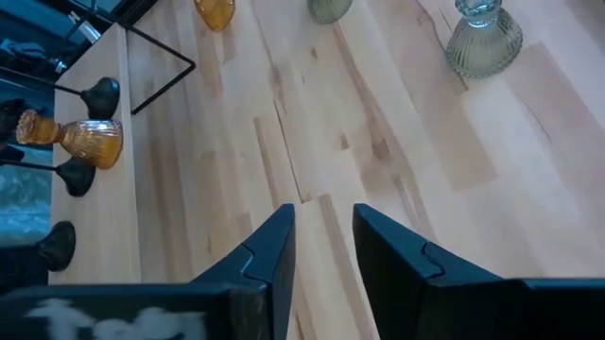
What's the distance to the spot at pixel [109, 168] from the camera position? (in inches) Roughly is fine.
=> Approx. 16 inches
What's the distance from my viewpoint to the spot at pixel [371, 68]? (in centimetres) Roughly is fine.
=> Approx. 39 centimetres
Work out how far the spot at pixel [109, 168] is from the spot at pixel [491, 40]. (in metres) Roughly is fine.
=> Approx. 0.46 metres
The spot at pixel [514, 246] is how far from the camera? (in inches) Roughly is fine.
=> Approx. 11 inches
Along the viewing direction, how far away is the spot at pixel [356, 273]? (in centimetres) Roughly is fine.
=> Approx. 35 centimetres
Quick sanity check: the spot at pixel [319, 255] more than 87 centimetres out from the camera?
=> No
